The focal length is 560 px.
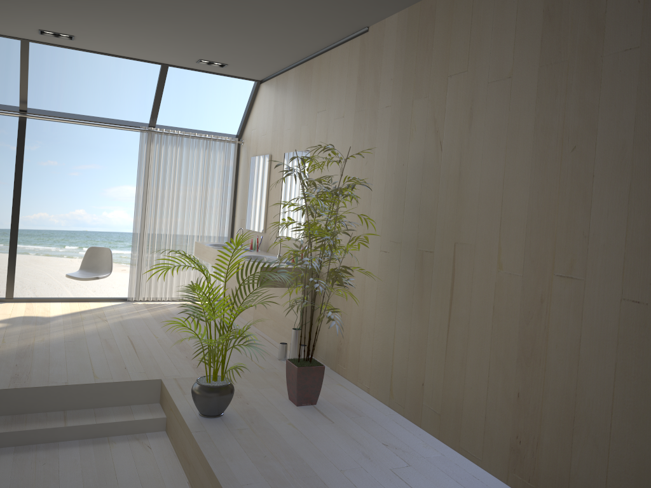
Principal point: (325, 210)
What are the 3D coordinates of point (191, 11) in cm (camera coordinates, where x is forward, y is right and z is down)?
(437, -104, -155)

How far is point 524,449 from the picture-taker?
2736 mm

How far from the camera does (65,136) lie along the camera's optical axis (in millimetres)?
15693

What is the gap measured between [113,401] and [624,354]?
320 cm

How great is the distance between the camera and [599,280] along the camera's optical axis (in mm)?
2429

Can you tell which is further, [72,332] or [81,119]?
[81,119]

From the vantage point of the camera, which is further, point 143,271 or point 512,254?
point 143,271

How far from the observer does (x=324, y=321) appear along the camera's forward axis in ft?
15.7

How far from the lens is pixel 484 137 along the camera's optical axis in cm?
315

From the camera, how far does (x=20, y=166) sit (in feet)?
20.4

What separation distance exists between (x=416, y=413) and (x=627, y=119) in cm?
214

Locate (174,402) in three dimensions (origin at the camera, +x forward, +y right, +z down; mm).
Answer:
(3588, -963, 1227)

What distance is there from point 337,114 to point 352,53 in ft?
1.70

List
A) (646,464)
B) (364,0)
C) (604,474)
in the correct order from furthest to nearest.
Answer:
(364,0) → (604,474) → (646,464)

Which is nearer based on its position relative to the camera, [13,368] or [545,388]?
[545,388]

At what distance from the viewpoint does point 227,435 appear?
315cm

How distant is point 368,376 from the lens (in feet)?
13.4

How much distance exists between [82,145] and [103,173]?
97 centimetres

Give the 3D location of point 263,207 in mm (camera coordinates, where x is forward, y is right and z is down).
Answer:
(6259, -689, -31)

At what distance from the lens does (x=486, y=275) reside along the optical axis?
120 inches

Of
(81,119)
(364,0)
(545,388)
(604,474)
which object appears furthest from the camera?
(81,119)

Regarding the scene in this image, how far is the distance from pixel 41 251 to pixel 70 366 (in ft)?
42.2

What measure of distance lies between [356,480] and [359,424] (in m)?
0.71
